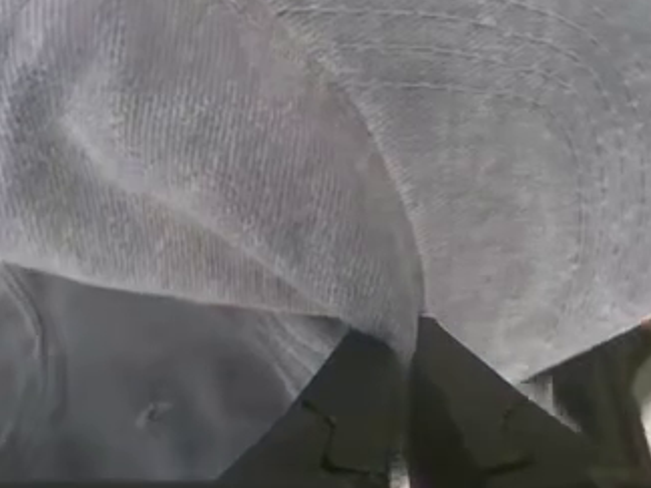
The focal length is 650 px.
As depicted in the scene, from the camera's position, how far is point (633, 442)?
0.969 ft

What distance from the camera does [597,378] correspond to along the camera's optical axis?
12.60 inches

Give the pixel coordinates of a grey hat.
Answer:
[294,91]

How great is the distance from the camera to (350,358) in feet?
0.284

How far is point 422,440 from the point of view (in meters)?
0.081

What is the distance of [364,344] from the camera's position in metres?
0.092

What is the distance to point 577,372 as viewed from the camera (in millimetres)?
322

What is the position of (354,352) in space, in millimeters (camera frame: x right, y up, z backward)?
(4, -15, -88)

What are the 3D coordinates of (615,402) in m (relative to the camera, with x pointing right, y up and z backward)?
(0.140, -0.076, -0.310)

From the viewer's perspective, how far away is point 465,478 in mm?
66

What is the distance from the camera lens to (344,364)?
8.4 centimetres
